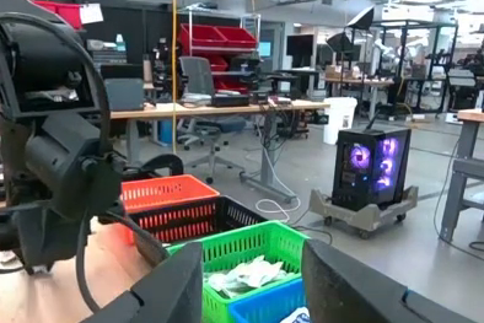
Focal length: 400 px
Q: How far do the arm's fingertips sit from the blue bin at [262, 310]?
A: 238 mm
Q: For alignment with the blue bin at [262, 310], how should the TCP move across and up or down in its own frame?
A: right: 30 mm and down: 155 mm
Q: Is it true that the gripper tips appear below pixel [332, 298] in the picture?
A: no
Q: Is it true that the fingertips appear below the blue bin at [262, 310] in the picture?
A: no
